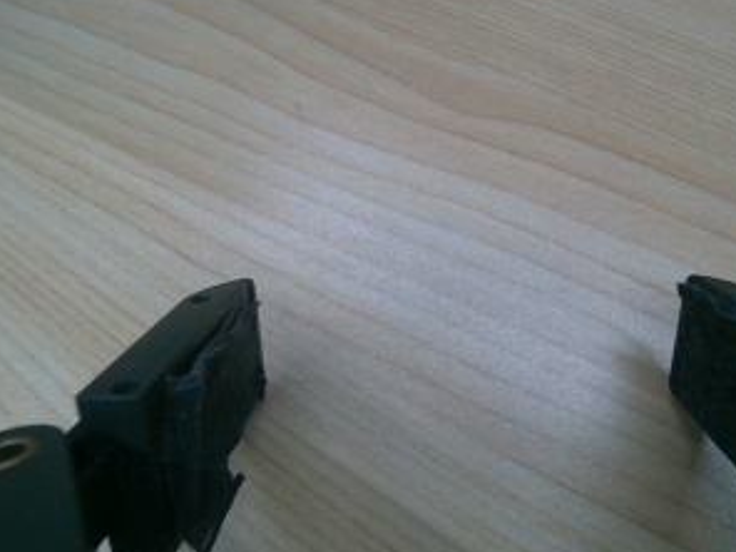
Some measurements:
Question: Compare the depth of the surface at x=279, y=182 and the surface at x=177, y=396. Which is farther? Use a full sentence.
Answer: Comparing how far the surface at x=279, y=182 and the surface at x=177, y=396 are from the camera, the farther is the surface at x=279, y=182.

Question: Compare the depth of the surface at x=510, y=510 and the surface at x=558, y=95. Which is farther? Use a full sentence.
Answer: Comparing how far the surface at x=510, y=510 and the surface at x=558, y=95 are from the camera, the farther is the surface at x=558, y=95.

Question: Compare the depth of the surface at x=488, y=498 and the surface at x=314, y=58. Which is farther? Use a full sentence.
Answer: Comparing how far the surface at x=488, y=498 and the surface at x=314, y=58 are from the camera, the farther is the surface at x=314, y=58.

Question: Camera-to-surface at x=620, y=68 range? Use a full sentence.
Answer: Along the camera's viewing axis, the surface at x=620, y=68 is 13.8 cm out.

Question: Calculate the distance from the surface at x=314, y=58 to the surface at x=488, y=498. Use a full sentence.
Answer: Between the surface at x=314, y=58 and the surface at x=488, y=498, the distance is 11.8 cm.

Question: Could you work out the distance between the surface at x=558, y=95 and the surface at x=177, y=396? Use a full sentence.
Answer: In the real scene, the surface at x=558, y=95 and the surface at x=177, y=396 are separated by 11.7 cm, point to point.

